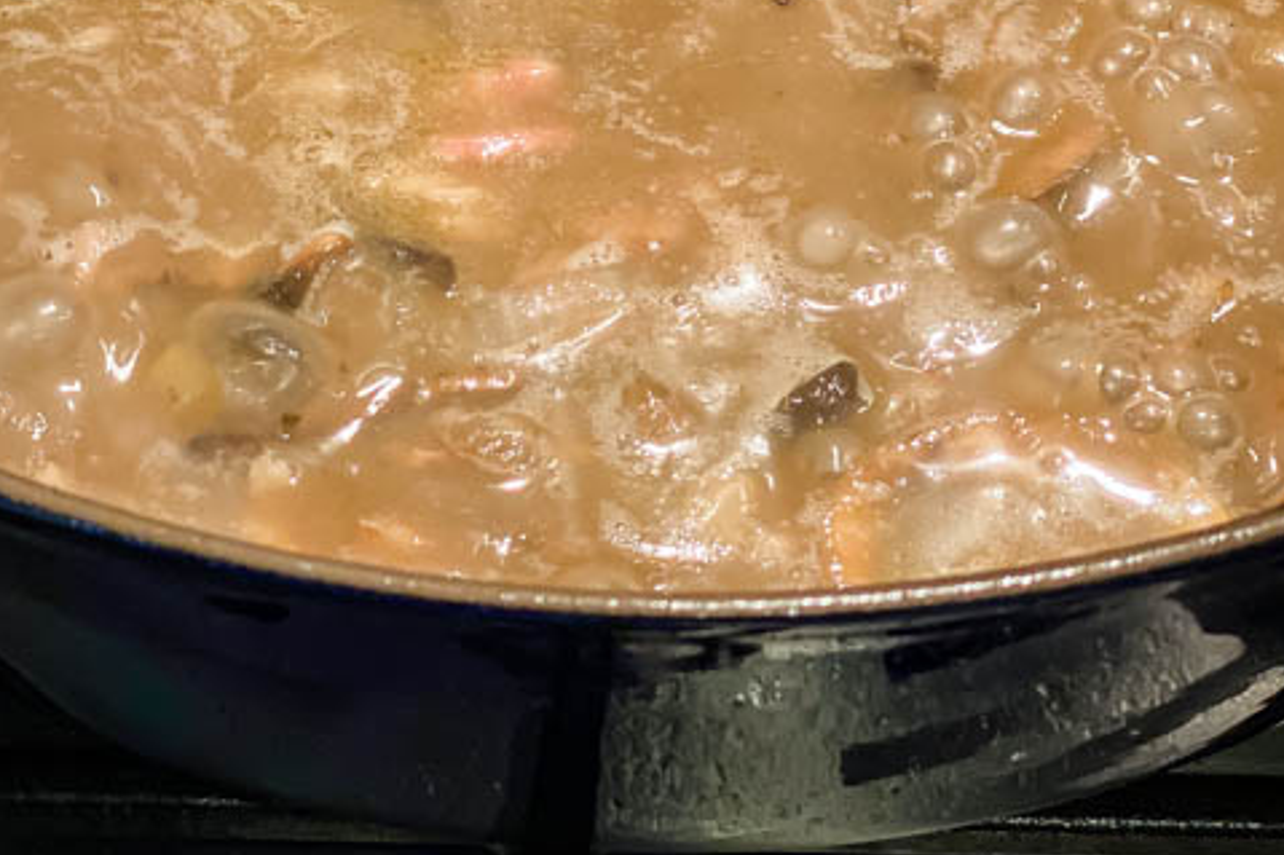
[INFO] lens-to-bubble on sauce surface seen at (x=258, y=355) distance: 47.6cm.
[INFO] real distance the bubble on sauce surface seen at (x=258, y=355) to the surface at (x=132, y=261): 2.6cm.
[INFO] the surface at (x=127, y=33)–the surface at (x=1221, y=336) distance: 16.6cm.
